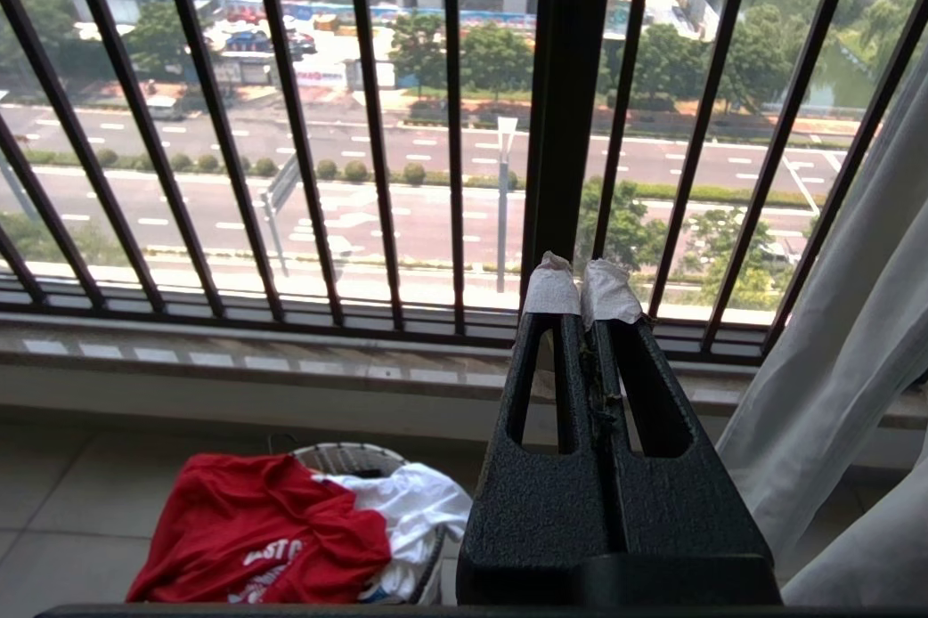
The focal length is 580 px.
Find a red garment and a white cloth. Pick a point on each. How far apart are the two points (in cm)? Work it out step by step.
Red garment: at (266, 539), depth ≈ 83.4 cm
White cloth: at (417, 496), depth ≈ 90.9 cm
Gap across the image ≈ 20.8 cm
Depth gap = 90.9 - 83.4 = 7.5 cm
Total distance = √(gap across the image² + depth gap²) = √(20.8² + 7.5²) = 22.1 cm
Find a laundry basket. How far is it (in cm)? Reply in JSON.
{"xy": [342, 459], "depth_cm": 100.3}
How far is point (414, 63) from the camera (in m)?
0.890
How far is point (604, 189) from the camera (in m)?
1.000
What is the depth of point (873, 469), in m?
1.319
